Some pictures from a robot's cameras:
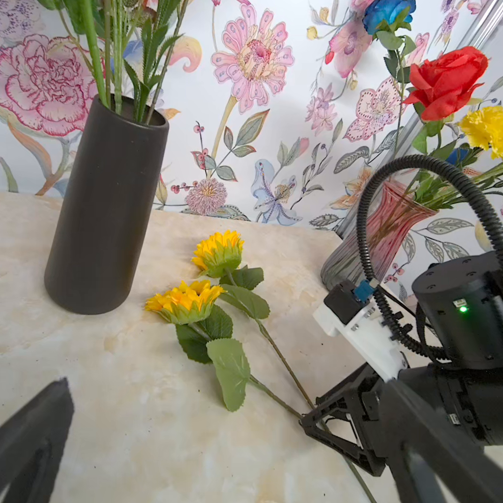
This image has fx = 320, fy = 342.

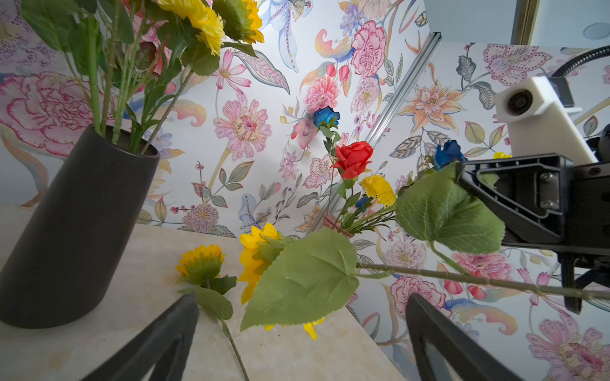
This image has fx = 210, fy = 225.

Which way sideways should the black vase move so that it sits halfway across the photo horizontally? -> Right.
